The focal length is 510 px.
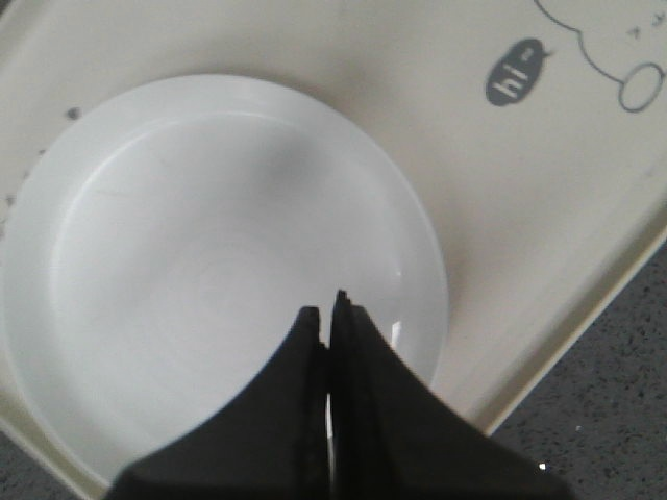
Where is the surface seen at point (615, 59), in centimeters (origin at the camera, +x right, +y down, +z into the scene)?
(11.7, -7.0, 21.5)

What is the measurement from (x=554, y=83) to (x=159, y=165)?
17.2 cm

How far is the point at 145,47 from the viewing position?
22.6cm

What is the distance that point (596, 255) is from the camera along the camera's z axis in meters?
0.217

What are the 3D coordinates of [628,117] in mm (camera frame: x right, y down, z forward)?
(123, -46, 216)

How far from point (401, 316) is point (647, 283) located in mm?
105

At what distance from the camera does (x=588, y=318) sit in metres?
0.209

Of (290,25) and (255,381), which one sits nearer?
(255,381)

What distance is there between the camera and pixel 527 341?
218mm

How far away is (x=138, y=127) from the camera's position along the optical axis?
21.5 centimetres

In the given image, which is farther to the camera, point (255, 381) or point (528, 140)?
point (528, 140)

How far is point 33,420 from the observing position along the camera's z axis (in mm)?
232

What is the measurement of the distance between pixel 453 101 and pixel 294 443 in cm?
18.3

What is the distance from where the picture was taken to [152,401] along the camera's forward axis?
0.745 feet

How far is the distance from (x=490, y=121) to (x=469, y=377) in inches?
4.34

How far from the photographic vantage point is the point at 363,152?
0.667 feet

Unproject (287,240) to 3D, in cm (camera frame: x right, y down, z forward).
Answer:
(-2.1, 0.6, 22.2)

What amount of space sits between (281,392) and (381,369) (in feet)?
0.061

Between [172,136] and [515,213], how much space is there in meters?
0.150

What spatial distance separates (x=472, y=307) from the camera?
0.722ft
